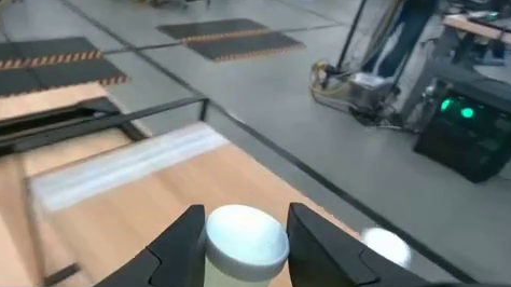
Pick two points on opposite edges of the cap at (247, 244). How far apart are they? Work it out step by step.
Physical size ≈ 2.2 cm
Edges: (247, 206), (247, 281)
Size in pixels = 281 - 206 = 75 px
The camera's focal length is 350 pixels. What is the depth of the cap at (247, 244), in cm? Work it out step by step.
Depth = focal length * physical size / size in pixels = 350 * 2.2 / 75 = 10.3 cm
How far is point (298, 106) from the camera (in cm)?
267.5
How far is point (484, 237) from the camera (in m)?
1.734
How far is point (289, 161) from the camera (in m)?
2.064
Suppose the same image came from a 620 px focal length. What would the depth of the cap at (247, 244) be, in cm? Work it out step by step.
Depth = focal length * physical size / size in pixels = 620 * 2.2 / 75 = 18.2 cm
